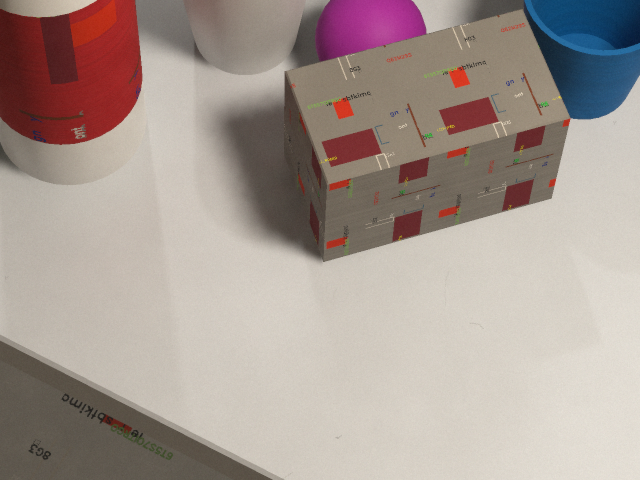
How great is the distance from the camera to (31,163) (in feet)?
3.494

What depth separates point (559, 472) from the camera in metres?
1.008

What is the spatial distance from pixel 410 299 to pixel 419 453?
0.266ft

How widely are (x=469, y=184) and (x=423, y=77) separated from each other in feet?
0.191

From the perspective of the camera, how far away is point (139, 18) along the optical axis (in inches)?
44.25

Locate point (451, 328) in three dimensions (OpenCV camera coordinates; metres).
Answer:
(0.064, 0.043, 1.043)

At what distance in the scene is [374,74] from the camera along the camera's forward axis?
3.336ft

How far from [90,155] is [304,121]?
0.118 meters

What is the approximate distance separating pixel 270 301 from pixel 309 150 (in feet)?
0.275

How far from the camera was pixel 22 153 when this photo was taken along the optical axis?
3.481 ft

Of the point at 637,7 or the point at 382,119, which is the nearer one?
the point at 382,119

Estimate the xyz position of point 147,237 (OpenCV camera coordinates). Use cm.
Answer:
(-8.5, -0.1, 106.3)

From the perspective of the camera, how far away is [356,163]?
39.12 inches

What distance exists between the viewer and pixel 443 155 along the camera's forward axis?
1000mm

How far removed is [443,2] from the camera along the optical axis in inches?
44.58

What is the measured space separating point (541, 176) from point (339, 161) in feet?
0.378

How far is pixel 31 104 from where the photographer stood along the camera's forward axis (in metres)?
1.011

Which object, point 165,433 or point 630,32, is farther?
point 630,32

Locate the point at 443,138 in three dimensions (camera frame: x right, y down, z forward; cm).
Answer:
(5.8, -4.7, 100.1)

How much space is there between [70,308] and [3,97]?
0.108 m
